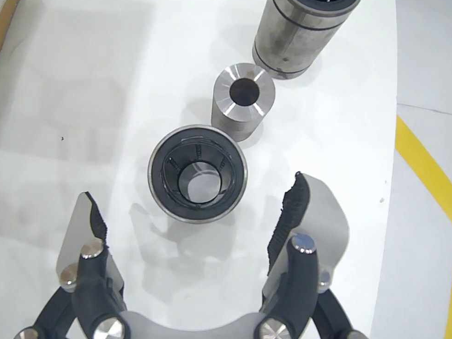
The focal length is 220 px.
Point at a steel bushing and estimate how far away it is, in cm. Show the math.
Pixel: (242, 101)
Edges: (215, 82), (265, 115)
Apparent span = √((265 − 215)² + (115 − 82)²) = 60 px
True span ≈ 3.7 cm
Distance from the camera = focal length × true span / apparent span = 220 × 3.7 / 60 = 13.6 cm
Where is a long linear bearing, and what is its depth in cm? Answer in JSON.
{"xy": [307, 19], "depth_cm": 11.7}
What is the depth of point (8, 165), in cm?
18.5
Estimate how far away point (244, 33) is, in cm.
18.5
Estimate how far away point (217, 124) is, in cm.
16.2
